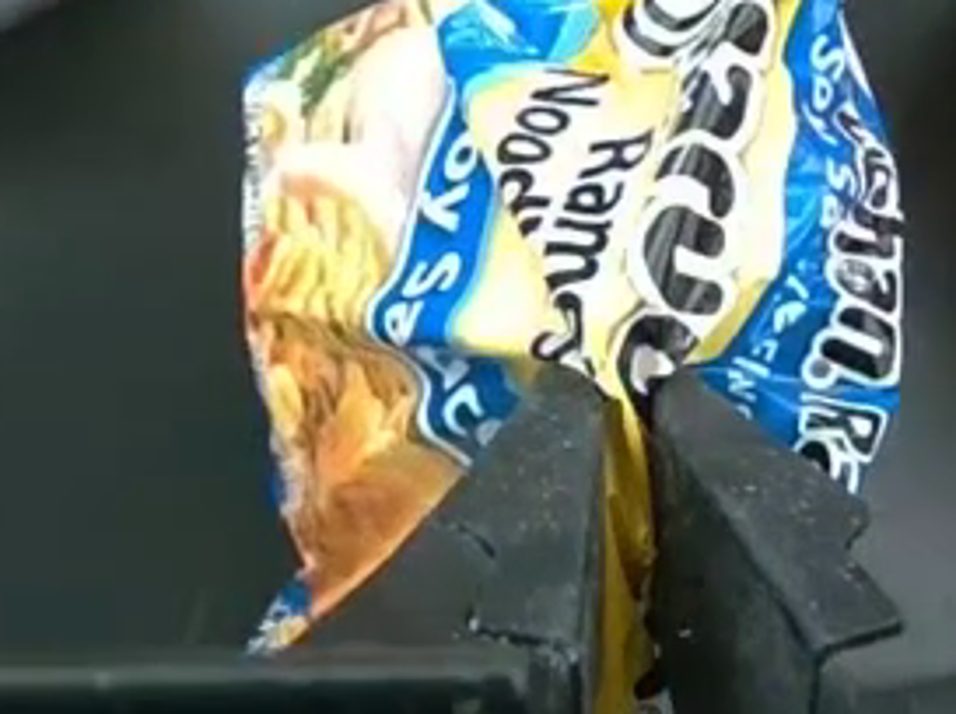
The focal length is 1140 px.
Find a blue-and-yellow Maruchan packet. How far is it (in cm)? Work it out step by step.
Position in the image: (579, 106)
Edge pixels: (246, 306), (901, 306)
Apparent span = 901 − 246 = 655 px
Actual span ≈ 7.0 cm
Distance = focal length × actual span / apparent span = 1140 × 7.0 / 655 = 12.2 cm
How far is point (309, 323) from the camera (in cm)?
12.1
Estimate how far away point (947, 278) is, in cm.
24.5
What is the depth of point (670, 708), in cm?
8.9
